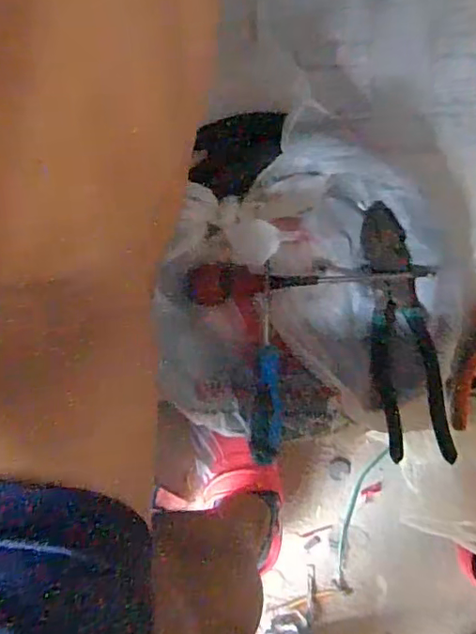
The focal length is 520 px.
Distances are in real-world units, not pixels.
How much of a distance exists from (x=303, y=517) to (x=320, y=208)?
41.0cm

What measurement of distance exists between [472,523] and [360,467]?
5.49 inches

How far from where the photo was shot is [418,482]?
65.2cm

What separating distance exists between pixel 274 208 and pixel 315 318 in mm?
115

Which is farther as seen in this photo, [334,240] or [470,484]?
[470,484]

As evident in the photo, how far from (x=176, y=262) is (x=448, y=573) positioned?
558mm

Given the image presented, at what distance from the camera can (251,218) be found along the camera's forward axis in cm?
51.0

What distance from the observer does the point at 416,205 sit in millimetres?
493

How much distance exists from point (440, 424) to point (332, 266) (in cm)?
17.7

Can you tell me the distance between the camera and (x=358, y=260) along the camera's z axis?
50.9 cm

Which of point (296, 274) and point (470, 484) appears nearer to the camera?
point (296, 274)

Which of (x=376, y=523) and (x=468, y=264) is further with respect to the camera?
(x=376, y=523)

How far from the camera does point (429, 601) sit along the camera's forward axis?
71.2 cm

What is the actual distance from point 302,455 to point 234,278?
0.290 m

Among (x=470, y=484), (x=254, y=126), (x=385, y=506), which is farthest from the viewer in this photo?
(x=385, y=506)

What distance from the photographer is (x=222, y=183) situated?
19.48 inches

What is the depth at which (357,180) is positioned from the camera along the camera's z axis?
49.5 cm

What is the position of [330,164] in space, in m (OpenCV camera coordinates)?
(0.088, -0.144, 0.493)

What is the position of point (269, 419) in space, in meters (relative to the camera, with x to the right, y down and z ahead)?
(0.031, 0.097, 0.506)

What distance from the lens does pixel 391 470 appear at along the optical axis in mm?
667

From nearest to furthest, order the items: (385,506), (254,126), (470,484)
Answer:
1. (254,126)
2. (470,484)
3. (385,506)

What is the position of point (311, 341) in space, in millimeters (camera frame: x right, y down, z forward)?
(72, 23, 515)

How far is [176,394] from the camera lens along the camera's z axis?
1.683 ft
